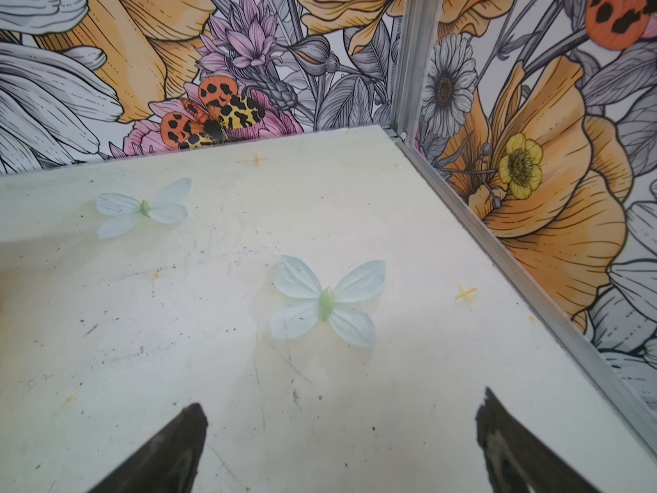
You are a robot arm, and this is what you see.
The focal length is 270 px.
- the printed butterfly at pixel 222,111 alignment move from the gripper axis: 17.3 cm left and 8.6 cm up
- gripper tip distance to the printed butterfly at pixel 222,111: 44.2 cm
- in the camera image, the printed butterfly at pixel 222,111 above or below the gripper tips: above
